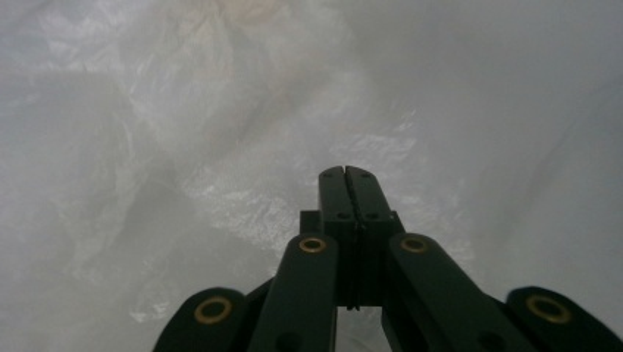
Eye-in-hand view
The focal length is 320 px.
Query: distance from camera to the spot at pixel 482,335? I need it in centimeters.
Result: 5.0 centimetres
